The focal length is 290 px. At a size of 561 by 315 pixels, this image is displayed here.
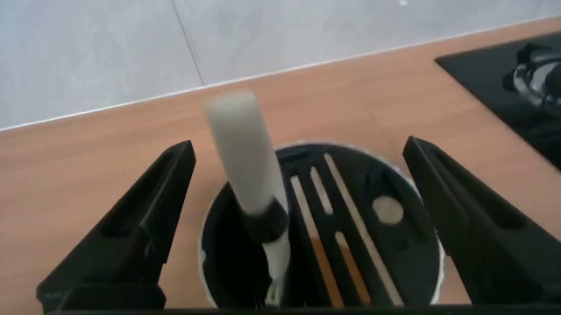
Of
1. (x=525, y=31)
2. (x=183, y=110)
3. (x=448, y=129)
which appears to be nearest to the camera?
(x=448, y=129)

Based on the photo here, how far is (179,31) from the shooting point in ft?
1.863

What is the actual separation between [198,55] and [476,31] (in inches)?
26.51

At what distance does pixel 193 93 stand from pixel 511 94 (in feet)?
2.067

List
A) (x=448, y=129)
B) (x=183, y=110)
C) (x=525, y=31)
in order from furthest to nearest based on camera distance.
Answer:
(x=525, y=31) > (x=183, y=110) > (x=448, y=129)

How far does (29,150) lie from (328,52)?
25.36 inches

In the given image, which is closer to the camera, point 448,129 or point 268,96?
point 448,129

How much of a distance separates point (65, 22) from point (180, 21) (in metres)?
0.203

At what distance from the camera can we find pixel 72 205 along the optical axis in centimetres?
44.1

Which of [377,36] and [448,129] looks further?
[377,36]

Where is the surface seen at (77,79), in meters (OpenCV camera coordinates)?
(-0.417, -0.173, 0.584)

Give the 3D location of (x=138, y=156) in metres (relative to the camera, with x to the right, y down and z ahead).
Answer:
(-0.247, -0.011, 0.501)

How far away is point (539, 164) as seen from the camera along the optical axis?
0.432 metres

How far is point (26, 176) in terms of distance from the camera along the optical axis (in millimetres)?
491

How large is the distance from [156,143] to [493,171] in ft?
1.828

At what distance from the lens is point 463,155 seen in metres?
0.450

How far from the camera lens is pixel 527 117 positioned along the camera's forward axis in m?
0.492

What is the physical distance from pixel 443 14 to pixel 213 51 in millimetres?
529

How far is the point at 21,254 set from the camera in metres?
0.391

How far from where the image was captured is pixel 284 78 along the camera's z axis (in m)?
0.631

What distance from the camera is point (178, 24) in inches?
22.03

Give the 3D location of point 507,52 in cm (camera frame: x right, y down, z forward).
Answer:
(49.9, -24.2, 61.6)

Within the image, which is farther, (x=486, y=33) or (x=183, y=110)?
(x=486, y=33)
